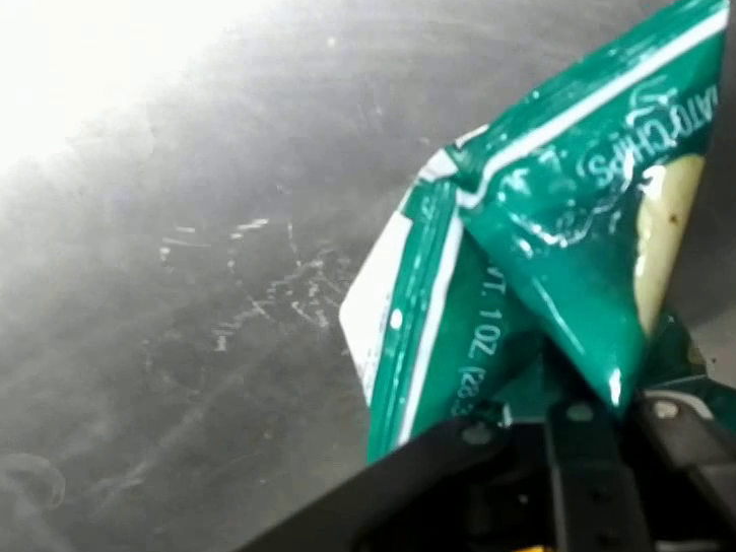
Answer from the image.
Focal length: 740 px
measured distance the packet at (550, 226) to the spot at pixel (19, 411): 8.3in
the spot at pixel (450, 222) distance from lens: 5.0in
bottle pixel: not found
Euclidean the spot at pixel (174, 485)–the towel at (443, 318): can't see any towel
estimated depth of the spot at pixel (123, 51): 8.6in
